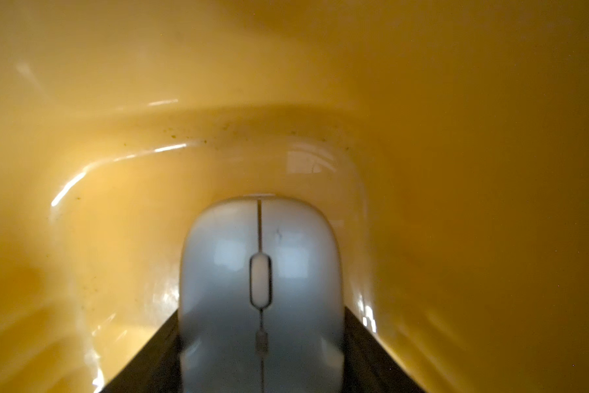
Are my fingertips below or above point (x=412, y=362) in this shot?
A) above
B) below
A
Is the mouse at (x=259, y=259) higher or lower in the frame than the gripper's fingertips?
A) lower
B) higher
B
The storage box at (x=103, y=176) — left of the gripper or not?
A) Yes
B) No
A
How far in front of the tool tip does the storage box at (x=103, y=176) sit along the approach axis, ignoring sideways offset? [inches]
0.5 inches
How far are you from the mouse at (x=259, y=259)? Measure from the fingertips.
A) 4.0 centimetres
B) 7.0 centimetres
A
